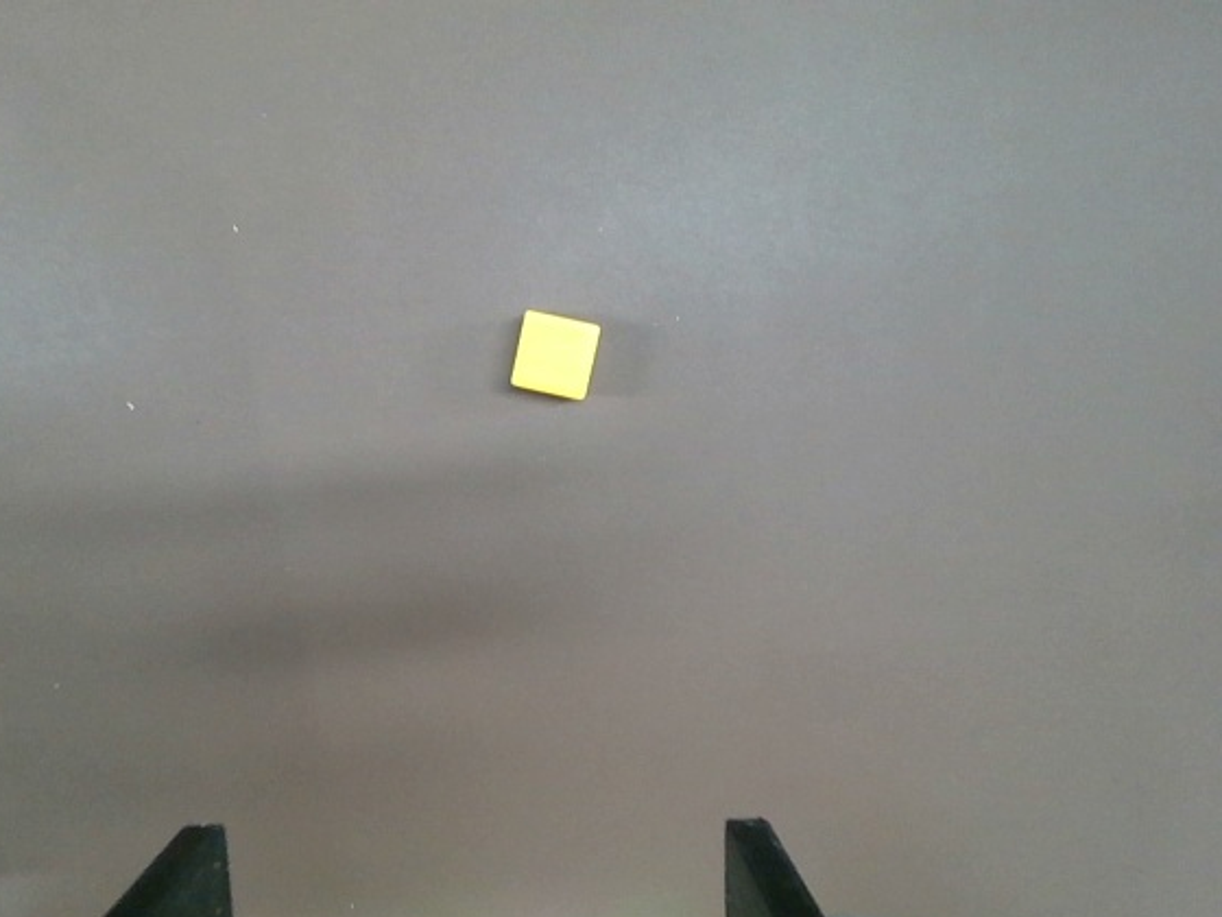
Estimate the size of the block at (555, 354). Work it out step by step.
True span ≈ 5.1 cm
Edge pixels: (547, 394), (563, 317)
Span in the image = √((563 − 547)² + (394 − 317)²) = 79 px
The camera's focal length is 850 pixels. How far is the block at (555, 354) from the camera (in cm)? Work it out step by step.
Depth = focal length × true span / span in the image = 850 × 5.1 / 79 = 54.9 cm
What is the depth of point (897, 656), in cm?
64.0
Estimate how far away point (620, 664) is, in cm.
65.2
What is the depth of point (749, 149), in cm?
56.7
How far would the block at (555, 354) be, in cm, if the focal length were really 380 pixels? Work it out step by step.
Depth = focal length × true span / span in the image = 380 × 5.1 / 79 = 24.5 cm
